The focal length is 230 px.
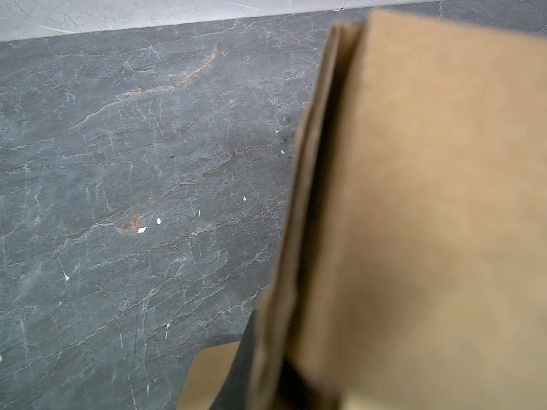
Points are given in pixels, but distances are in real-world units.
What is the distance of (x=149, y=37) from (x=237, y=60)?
0.405 ft

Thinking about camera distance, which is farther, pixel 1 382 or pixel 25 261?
pixel 25 261

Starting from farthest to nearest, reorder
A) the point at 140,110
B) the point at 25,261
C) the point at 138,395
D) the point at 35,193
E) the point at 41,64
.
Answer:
1. the point at 41,64
2. the point at 140,110
3. the point at 35,193
4. the point at 25,261
5. the point at 138,395

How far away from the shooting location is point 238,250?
0.184 m

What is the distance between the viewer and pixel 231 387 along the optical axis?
0.211ft

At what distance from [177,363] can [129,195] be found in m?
0.131

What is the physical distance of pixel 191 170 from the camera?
212 mm

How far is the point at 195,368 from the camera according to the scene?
0.496 ft

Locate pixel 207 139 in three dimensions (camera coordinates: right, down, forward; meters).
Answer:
(-0.066, -0.061, 0.226)

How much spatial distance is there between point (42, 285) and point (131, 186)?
0.296ft

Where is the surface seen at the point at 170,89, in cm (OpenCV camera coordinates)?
(-11.5, -12.1, 25.2)

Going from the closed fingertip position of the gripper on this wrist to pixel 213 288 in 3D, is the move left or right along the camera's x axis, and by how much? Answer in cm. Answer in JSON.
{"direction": "left", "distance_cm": 4.4}

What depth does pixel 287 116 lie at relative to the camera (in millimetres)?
239

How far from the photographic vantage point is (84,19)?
302 mm

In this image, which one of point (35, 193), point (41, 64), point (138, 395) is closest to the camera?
point (138, 395)

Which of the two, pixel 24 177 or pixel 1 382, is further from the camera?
pixel 24 177

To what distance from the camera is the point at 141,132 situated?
8.99 inches

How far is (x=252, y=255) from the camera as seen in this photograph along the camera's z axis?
0.183 meters

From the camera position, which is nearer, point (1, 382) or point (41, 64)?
point (1, 382)

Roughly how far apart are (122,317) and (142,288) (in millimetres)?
20

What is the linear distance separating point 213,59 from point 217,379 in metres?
0.295

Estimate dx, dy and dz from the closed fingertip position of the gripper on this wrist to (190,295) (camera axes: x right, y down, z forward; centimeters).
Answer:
(-6.0, 1.5, 7.5)

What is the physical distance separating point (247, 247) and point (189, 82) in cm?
19.3

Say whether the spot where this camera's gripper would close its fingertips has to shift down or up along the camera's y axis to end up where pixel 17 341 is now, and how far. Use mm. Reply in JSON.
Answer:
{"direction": "down", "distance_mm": 39}

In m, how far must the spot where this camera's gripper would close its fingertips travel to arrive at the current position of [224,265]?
0.092

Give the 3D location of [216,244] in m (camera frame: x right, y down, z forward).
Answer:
(-0.046, 0.029, 0.186)

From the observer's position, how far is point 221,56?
0.900ft
